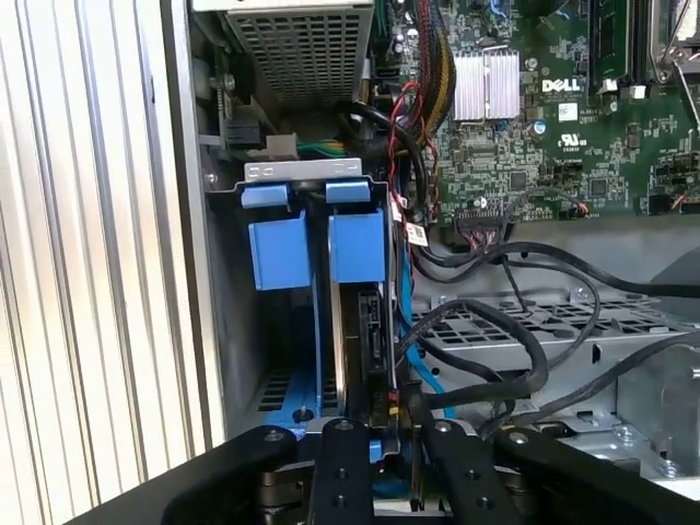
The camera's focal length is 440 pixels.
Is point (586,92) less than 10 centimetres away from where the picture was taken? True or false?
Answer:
false
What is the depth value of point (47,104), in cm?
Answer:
30.5 centimetres
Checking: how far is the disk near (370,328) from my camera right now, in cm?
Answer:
17.4 centimetres
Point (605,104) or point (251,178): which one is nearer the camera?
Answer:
point (251,178)
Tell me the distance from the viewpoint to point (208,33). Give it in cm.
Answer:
16.0 centimetres
